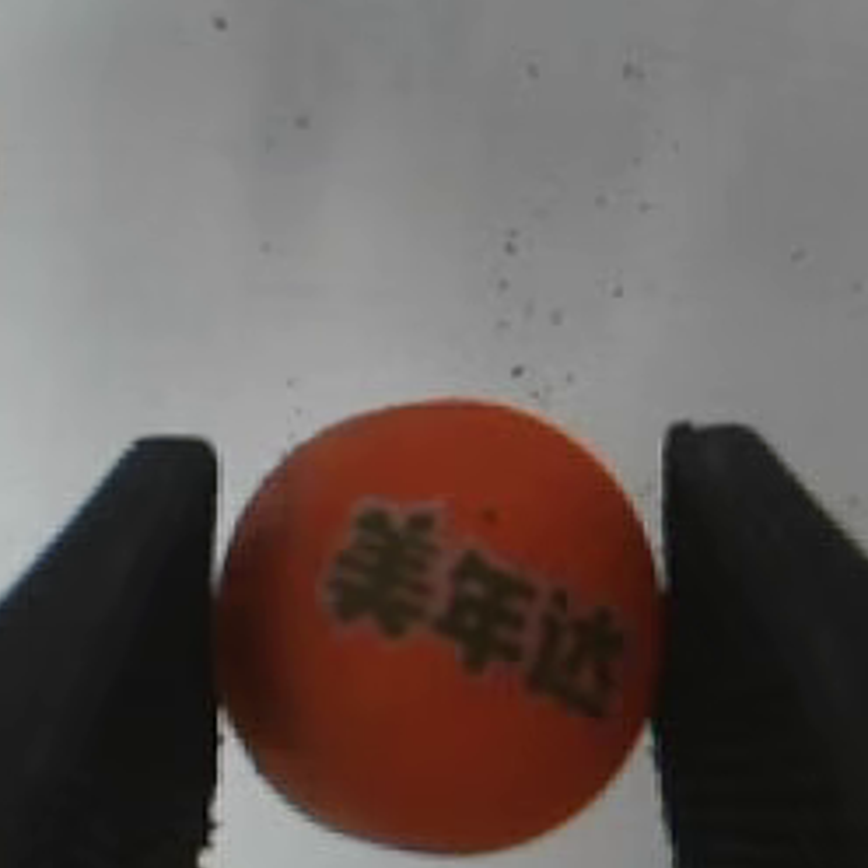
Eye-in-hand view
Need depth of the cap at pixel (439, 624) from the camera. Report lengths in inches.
4 in.
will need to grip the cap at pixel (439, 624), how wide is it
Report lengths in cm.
3 cm.
